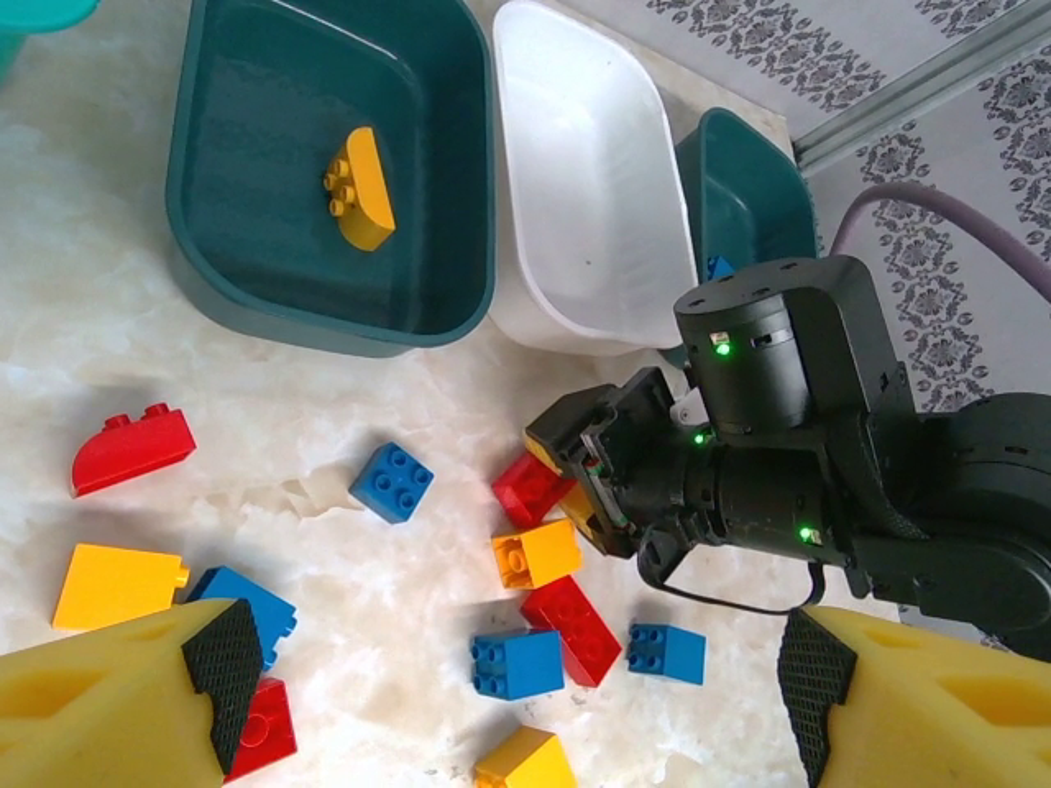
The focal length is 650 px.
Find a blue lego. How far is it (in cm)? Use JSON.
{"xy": [391, 485], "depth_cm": 34.0}
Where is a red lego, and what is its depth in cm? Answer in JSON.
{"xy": [128, 450], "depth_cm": 26.6}
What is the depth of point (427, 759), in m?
0.338
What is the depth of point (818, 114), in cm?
77.9
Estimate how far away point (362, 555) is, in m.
0.345
